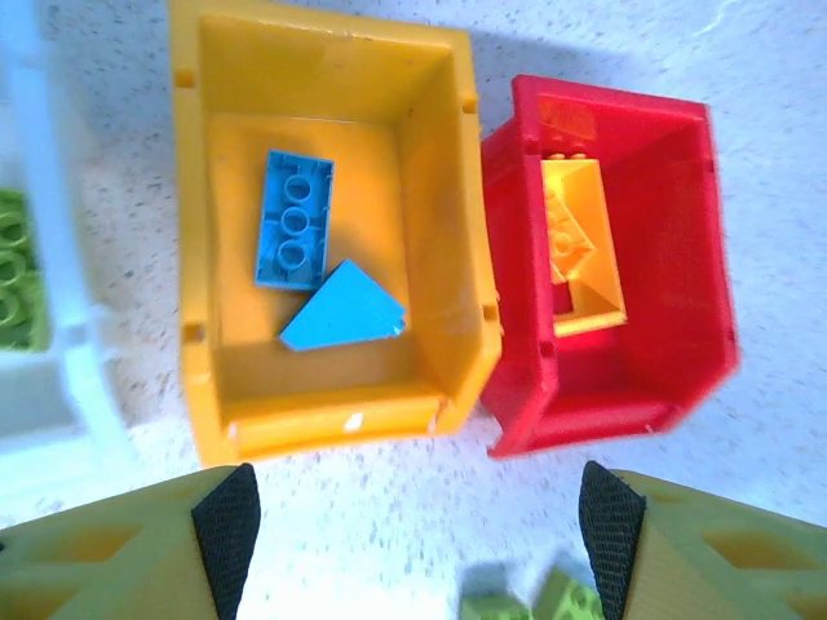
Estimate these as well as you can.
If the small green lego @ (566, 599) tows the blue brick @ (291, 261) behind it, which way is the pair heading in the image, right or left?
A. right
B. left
A

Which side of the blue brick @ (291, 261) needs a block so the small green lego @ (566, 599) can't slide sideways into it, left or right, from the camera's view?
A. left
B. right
B

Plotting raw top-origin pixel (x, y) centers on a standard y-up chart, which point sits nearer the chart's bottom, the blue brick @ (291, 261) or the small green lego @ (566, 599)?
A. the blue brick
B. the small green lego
A

